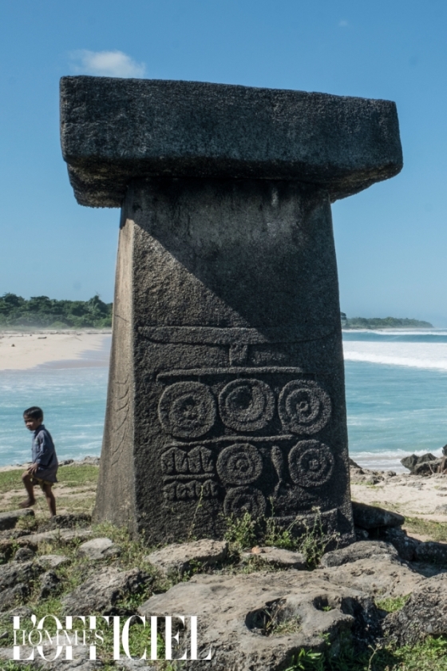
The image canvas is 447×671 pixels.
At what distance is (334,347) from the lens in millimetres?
3930

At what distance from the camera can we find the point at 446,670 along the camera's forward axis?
220cm

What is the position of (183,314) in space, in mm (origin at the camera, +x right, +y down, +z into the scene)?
(-220, -116, 3699)

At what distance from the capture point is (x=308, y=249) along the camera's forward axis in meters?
3.93

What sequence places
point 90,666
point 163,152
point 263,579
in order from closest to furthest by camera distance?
point 90,666 → point 263,579 → point 163,152

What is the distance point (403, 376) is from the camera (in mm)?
26781

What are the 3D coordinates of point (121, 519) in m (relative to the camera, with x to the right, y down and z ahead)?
(-0.56, 1.01, 3.72)

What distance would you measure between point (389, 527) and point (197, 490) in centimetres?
129

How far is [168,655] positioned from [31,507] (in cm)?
397

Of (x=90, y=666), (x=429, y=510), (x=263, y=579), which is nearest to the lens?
(x=90, y=666)

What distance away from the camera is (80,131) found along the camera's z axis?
134 inches

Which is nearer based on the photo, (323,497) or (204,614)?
(204,614)

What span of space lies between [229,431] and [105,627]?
4.57 ft

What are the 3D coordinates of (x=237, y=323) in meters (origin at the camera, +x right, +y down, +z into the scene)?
(0.08, -0.06, 3.77)

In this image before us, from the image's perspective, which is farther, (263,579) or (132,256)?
(132,256)

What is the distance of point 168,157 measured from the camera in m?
3.51

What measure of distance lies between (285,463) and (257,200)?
1.49m

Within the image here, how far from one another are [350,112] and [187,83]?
93cm

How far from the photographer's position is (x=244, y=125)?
11.8ft

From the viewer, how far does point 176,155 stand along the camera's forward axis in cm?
350

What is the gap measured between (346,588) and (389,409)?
48.6 ft

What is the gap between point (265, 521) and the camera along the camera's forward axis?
12.2 feet

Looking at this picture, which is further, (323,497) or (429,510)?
(429,510)
